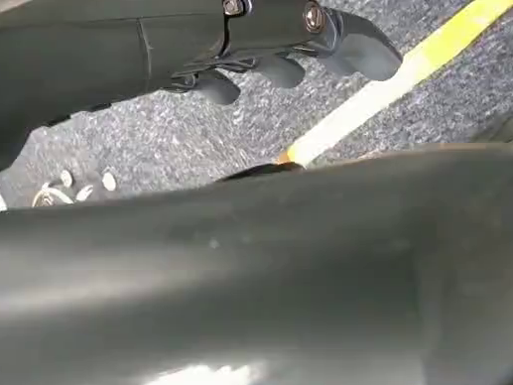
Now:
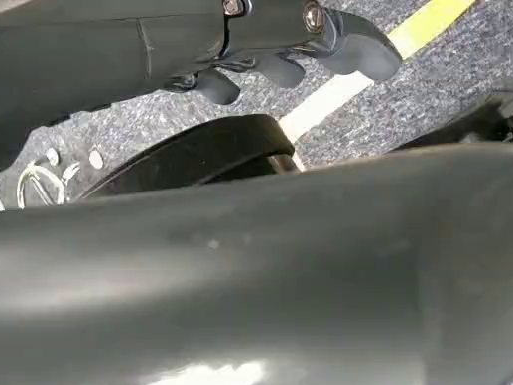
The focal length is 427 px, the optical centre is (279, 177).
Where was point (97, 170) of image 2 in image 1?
[110, 192]
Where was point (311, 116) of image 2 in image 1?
[324, 139]
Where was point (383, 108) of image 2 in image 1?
[398, 131]
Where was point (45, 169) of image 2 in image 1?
[58, 191]
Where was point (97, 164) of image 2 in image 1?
[110, 186]
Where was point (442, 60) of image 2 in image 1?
[458, 82]
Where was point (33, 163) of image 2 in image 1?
[47, 185]
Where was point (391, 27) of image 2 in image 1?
[405, 50]
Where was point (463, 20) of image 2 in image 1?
[479, 42]
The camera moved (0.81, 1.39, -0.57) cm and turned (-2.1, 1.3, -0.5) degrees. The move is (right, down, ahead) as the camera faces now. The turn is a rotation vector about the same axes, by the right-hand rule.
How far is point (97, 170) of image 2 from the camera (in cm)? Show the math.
Match in image 1: (110, 192)
Lens distortion: small
Corrected for the turn = (110, 192) rotated by (2.1, -1.3, 0.5) degrees = (99, 175)
Shift in y = 175 - 170 = 5 px, too small to triangulate
Depth ≈ 119.4 cm
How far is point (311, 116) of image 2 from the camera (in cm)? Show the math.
Match in image 1: (324, 139)
Lens distortion: small
Corrected for the turn = (324, 139) rotated by (2.1, -1.3, 0.5) degrees = (315, 124)
Shift in y = 124 - 116 = 8 px, too small to triangulate
Depth ≈ 74.3 cm
